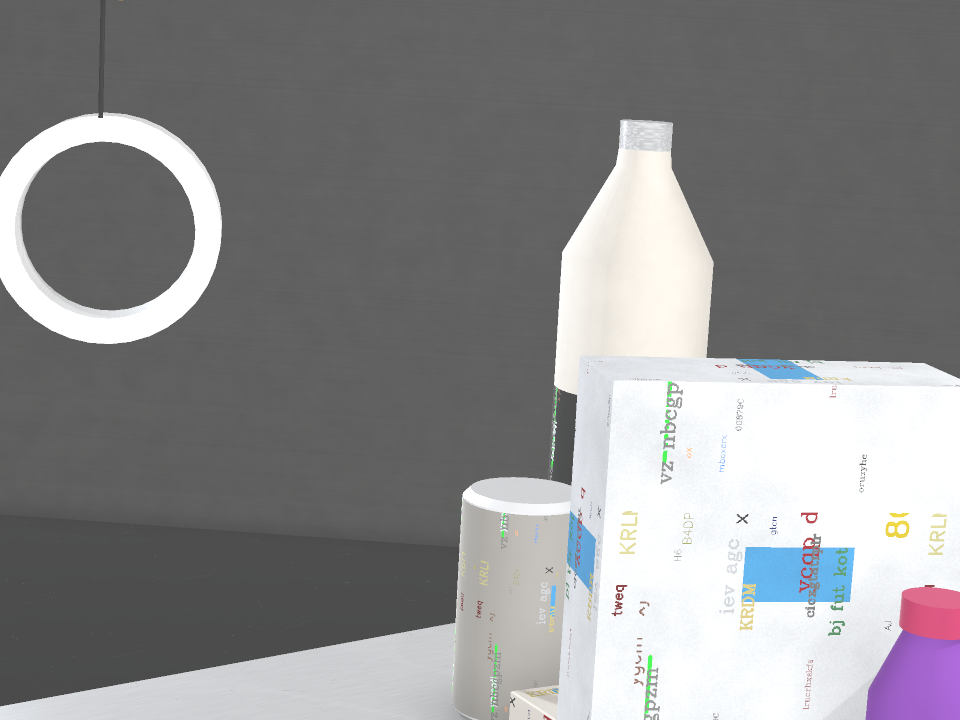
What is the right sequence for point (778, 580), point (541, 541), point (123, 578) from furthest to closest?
point (123, 578)
point (541, 541)
point (778, 580)

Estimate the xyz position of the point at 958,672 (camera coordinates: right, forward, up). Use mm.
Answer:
(192, 781, -126)

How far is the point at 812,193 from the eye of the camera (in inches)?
154.16

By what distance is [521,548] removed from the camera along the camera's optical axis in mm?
988

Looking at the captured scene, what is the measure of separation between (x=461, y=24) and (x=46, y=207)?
3.096 feet

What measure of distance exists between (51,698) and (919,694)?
18.52 inches

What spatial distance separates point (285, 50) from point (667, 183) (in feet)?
9.617

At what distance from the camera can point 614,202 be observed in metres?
1.102

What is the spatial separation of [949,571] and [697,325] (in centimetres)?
29.6

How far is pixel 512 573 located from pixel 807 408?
22.7 cm

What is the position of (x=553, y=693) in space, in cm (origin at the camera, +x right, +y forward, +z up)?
(3.7, 98.7, -17.0)

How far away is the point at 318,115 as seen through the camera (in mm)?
3962

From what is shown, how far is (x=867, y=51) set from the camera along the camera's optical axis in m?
3.861

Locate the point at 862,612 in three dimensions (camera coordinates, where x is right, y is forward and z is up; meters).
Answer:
(0.166, 0.841, -0.109)

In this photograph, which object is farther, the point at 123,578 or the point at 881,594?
the point at 123,578

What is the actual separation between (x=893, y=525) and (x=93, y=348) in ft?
11.121

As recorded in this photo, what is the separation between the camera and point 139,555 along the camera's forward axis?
3900 mm

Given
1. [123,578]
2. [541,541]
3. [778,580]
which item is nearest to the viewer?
[778,580]

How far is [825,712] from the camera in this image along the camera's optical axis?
0.847 meters

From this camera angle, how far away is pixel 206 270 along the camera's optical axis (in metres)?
0.836

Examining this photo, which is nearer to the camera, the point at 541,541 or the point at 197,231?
the point at 197,231

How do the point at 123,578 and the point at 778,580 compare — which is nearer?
the point at 778,580

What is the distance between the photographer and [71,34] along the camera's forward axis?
3.971 meters
